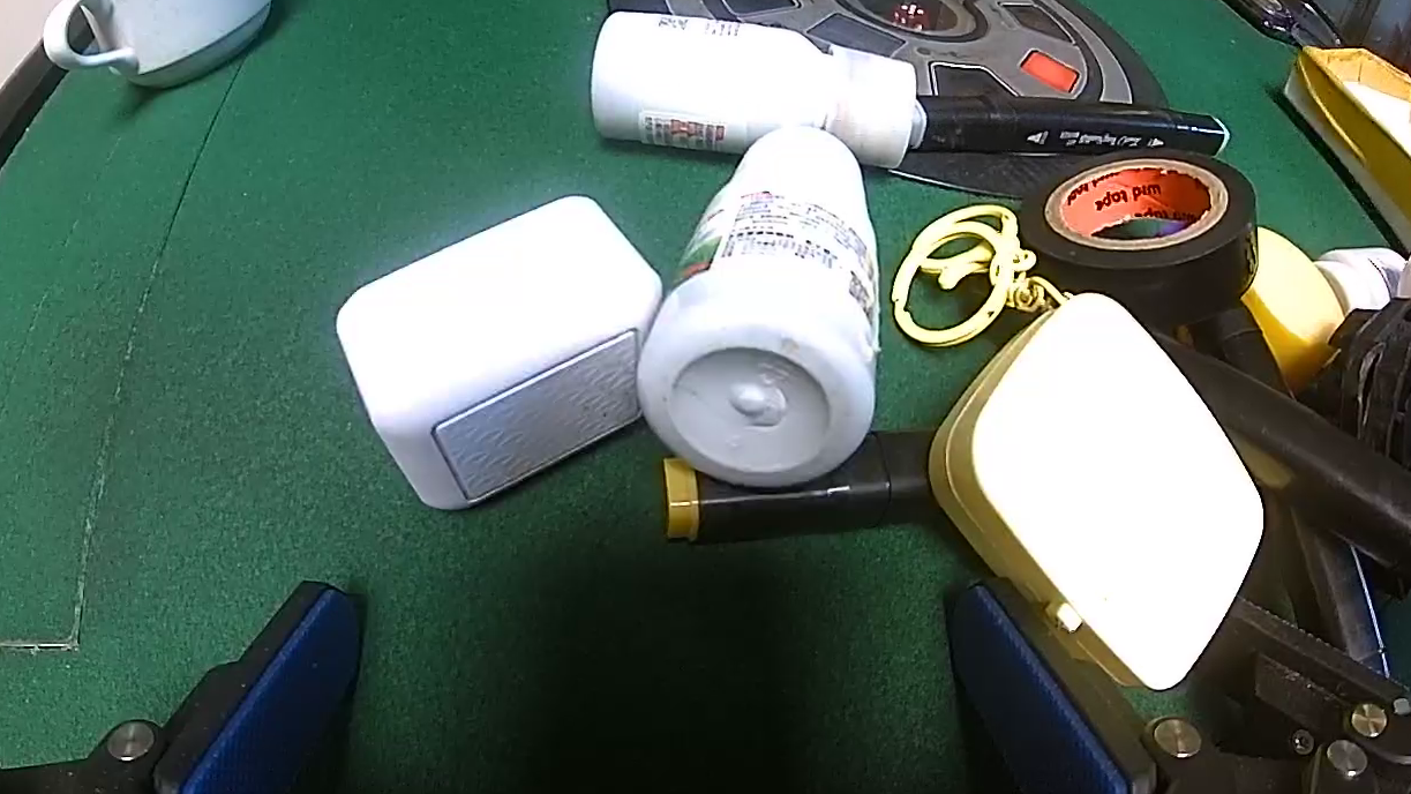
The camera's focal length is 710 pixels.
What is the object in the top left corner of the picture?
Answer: It is a light-coloured cup with a handle.
Which is at a greater distance from the camera, the object near (875, 5) or the black marker near (1071, 132)?
Answer: object near (875, 5)
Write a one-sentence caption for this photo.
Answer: An open gripper faces an assortment of bottles, markers, cases and tape on a green tabletop.
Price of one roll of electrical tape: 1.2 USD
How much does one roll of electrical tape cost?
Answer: 1.2 USD
What does the white box near (500, 351) measure across, in centimetres?
Answer: 4.7
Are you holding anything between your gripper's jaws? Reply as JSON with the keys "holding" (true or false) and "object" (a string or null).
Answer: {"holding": false, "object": null}
